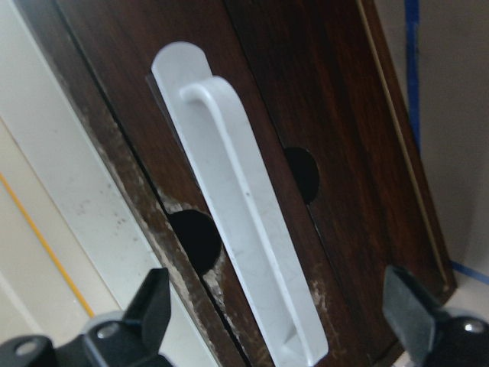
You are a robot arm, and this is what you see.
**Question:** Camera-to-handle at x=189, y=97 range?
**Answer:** 6.6 inches.

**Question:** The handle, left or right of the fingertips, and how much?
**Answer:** Left 1.6 inches.

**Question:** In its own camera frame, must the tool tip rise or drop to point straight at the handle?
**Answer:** Up.

